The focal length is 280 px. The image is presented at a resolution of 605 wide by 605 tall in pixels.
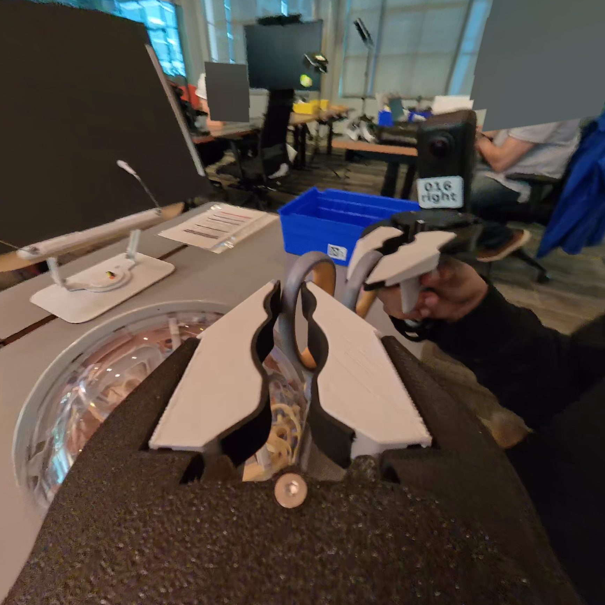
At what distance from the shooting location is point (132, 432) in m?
0.06

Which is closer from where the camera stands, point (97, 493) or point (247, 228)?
point (97, 493)

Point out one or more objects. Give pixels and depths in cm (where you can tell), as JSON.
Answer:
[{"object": "laminated sheet", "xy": [219, 226], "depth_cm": 80.5}, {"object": "white stand", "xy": [103, 277], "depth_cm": 56.3}, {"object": "blue bin", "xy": [338, 222]}]

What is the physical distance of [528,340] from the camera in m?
0.32

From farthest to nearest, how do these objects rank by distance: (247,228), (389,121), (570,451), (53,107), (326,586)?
(389,121)
(247,228)
(53,107)
(570,451)
(326,586)

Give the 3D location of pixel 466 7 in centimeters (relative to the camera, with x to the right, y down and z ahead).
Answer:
(270.0, -490.5, 495.4)

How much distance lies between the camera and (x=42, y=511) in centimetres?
14.1

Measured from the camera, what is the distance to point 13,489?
268 millimetres

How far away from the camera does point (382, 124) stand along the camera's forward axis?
192.4 cm

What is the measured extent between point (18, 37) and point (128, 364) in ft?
1.68

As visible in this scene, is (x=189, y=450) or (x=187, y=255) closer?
(x=189, y=450)

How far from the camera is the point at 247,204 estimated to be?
9.402 feet

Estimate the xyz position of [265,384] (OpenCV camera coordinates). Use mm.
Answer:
(-11, 23, 77)

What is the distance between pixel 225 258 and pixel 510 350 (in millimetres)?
556

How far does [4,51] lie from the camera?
1.192ft

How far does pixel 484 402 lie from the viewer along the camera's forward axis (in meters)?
1.20

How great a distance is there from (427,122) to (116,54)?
524 millimetres

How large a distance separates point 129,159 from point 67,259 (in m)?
2.03
